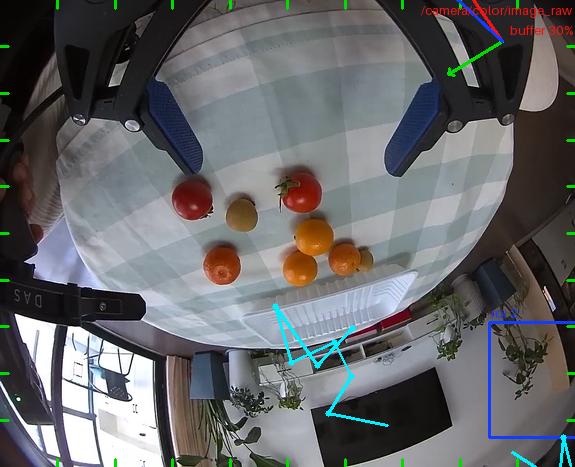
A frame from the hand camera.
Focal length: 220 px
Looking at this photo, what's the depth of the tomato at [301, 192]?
About 0.174 m
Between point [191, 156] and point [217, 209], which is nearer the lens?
Point [191, 156]
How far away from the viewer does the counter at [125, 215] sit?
About 0.170 m
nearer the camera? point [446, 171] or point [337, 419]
Point [446, 171]
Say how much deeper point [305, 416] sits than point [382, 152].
About 1.623 m
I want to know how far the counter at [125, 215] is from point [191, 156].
About 0.143 m
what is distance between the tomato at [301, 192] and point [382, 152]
About 0.089 m
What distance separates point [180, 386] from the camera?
About 1.989 m
